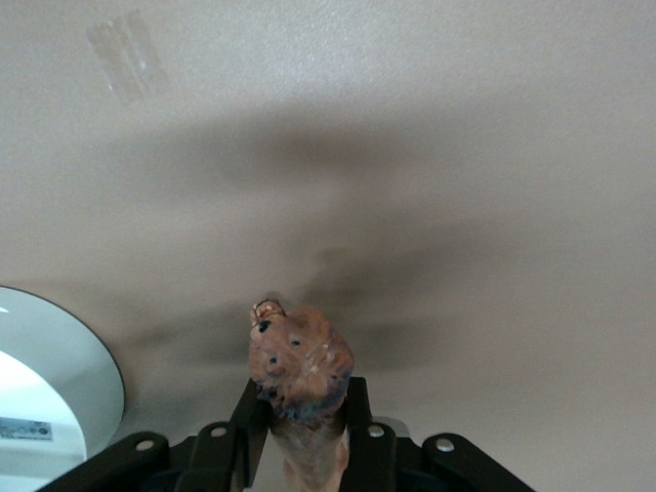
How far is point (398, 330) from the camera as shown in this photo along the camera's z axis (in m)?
0.204

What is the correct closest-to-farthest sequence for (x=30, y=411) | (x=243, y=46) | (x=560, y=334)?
1. (x=243, y=46)
2. (x=30, y=411)
3. (x=560, y=334)

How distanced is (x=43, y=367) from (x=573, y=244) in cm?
24.6

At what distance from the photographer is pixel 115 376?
0.204m

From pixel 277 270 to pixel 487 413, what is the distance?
0.480ft

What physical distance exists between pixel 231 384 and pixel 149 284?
6.9 centimetres

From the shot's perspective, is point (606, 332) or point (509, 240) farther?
point (606, 332)

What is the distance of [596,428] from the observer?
0.759ft

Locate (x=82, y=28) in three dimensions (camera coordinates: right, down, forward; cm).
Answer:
(-9.5, -8.5, 15.1)

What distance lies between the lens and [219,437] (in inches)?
4.51

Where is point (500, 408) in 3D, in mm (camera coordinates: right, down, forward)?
(96, 90, 224)

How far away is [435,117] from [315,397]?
0.396ft

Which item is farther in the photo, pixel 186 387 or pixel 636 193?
pixel 186 387

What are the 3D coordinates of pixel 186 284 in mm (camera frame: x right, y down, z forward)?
(-70, 16, 192)

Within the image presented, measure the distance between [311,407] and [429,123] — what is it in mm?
122

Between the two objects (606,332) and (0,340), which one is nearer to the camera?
(0,340)

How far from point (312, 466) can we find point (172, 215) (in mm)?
121

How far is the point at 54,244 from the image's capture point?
0.183 metres

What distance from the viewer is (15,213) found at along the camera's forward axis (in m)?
0.177

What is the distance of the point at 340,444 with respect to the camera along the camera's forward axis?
6.15 inches

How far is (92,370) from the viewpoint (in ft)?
0.623

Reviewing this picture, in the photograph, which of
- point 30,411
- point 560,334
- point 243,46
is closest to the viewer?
point 243,46

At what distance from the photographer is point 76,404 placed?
17.6 cm

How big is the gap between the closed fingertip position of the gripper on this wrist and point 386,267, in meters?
0.071

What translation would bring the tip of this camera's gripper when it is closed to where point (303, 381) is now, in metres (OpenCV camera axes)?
(0.001, -0.018, -0.030)

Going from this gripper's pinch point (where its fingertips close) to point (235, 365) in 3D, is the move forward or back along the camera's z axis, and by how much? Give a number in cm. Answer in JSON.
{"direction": "forward", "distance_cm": 4.5}

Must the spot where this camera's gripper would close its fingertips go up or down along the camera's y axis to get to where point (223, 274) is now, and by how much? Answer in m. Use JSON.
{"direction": "up", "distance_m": 0.051}
